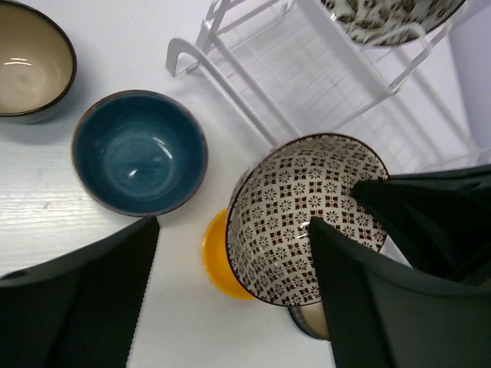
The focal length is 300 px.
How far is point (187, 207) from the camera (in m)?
0.391
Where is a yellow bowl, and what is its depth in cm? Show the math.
Pixel: (215, 261)
Edge pixels: (210, 223), (233, 297)
Span in the image = sqrt((233 - 210)^2 + (297 - 223)^2) = 77 px
Real span ≈ 8.7 cm
Depth = focal length * real span / span in the image = 300 * 8.7 / 77 = 33.9 cm
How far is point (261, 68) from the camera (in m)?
0.481
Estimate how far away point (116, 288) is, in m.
0.101
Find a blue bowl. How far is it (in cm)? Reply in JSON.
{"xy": [140, 149], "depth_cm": 37.4}
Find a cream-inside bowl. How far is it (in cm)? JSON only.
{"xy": [38, 59], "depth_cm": 33.5}
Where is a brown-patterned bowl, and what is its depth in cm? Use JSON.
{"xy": [304, 180], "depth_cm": 21.7}
